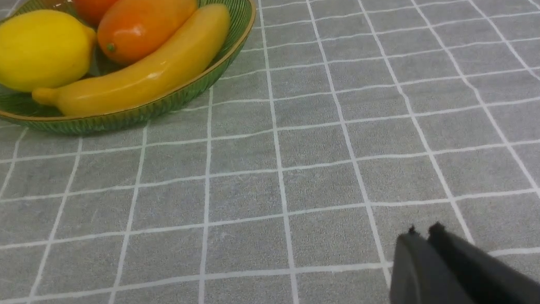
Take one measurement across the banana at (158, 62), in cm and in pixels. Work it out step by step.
True size ≈ 15.5 cm
Endpoints: (60, 111), (229, 28)
Size in the image = sqrt((229 - 60)^2 + (111 - 28)^2) = 188 px
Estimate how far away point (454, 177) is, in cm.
28.1
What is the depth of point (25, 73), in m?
0.359
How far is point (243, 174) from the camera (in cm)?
30.8
